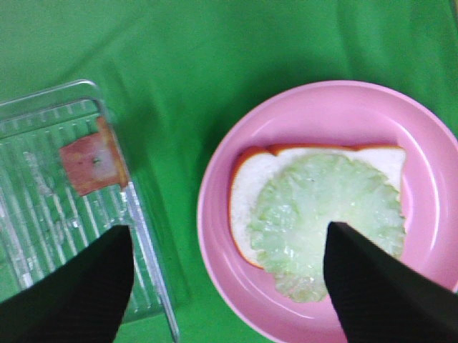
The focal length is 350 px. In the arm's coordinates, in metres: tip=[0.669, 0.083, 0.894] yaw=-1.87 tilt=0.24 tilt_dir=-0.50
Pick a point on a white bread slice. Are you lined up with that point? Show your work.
White bread slice: at (258, 164)
Where the gripper would land: (214, 176)
Error right in the picture ≈ 0.033 m
Error up in the picture ≈ 0.008 m
Picture right, in the arm's axes = (cos(yaw), sin(yaw)) = (cos(-1.87), sin(-1.87)) = (-0.295, -0.956)
Picture up, in the arm's axes = (-sin(yaw), cos(yaw)) = (0.956, -0.295)
Move = error right * picture right + error up * picture up = 0.033 * (-0.295, -0.956) + 0.008 * (0.956, -0.295) = (-0.002, -0.034) m
New position = tip + move = (0.669, 0.083) + (-0.002, -0.034) = (0.667, 0.049) m
Length of the move = sqrt((-0.002)^2 + (-0.034)^2) = 0.034 m
Lined up (within 0.02 m)? 0.034 >= 0.02, so no
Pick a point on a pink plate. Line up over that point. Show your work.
Pink plate: at (330, 112)
Where the gripper would land: (214, 176)
Error right in the picture ≈ 0.089 m
Error up in the picture ≈ 0.047 m
Picture right, in the arm's axes = (cos(yaw), sin(yaw)) = (cos(-1.87), sin(-1.87)) = (-0.295, -0.956)
Picture up, in the arm's axes = (-sin(yaw), cos(yaw)) = (0.956, -0.295)
Move = error right * picture right + error up * picture up = 0.089 * (-0.295, -0.956) + 0.047 * (0.956, -0.295) = (0.019, -0.099) m
New position = tip + move = (0.669, 0.083) + (0.019, -0.099) = (0.688, -0.016) m
Length of the move = sqrt(0.019^2 + (-0.099)^2) = 0.101 m
Lined up before moving (within 0.02 m)? 0.101 >= 0.02, so no
